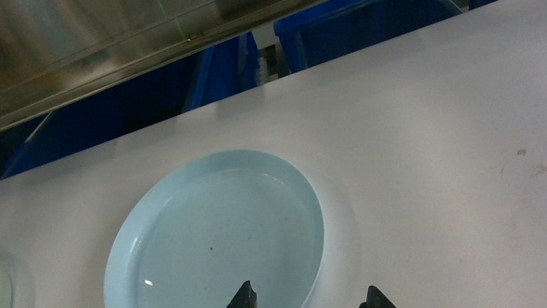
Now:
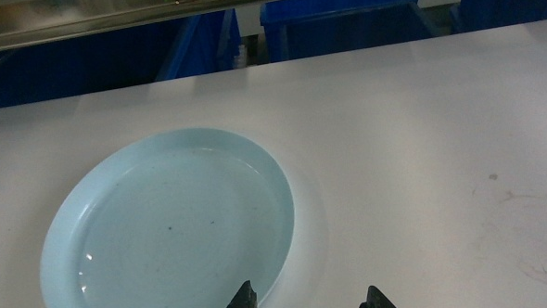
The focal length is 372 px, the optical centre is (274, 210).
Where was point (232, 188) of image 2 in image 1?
[263, 203]
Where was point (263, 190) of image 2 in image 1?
[292, 200]
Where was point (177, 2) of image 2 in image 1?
[189, 39]
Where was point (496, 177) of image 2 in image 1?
[525, 152]
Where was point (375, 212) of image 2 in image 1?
[404, 206]
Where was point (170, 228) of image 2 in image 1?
[211, 248]
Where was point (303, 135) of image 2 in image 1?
[324, 141]
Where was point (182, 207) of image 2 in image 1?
[219, 227]
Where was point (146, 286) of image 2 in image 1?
[196, 304]
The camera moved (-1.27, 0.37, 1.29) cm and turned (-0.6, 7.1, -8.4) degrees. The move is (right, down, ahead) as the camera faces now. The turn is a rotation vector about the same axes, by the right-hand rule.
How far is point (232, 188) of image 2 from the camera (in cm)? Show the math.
Match in image 1: (263, 203)
Lens distortion: small
Without the rotation = (263, 203) rotated by (0.6, -7.1, 8.4) degrees = (218, 194)
Shift in x = 218 − 232 = -14 px
Pixels from centre = 218 − 274 = -56 px
Depth = (focal length × move right − pixels from centre × move ahead) / shift = (372 × (-1.27) − (-56) × 1.29) / (-14) = (-472.44 − (-72.24)) / (-14) = -400.2 / (-14) = 28.6 cm
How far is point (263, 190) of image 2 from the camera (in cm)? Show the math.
Match in image 1: (292, 200)
Lens distortion: small
Without the rotation = (292, 200) rotated by (0.6, -7.1, 8.4) degrees = (248, 195)
Shift in x = 248 − 263 = -15 px
Pixels from centre = 248 − 274 = -26 px
Depth = (focal length × move right − pixels from centre × move ahead) / shift = (372 × (-1.27) − (-26) × 1.29) / (-15) = (-472.44 − (-33.54)) / (-15) = -438.9 / (-15) = 29.3 cm
